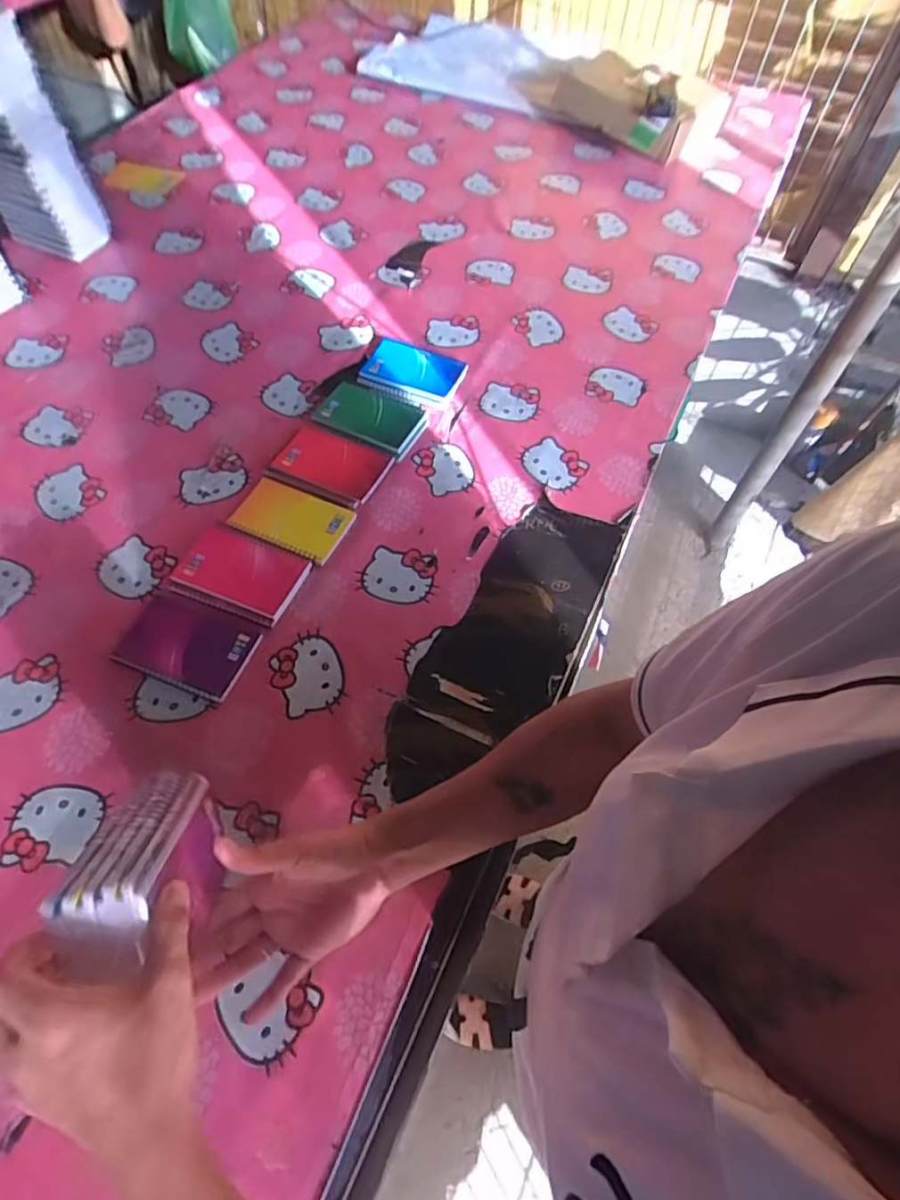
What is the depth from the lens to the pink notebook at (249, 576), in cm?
67.3
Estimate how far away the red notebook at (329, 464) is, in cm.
75.9
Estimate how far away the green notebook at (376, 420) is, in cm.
80.8
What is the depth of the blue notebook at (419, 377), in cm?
84.6
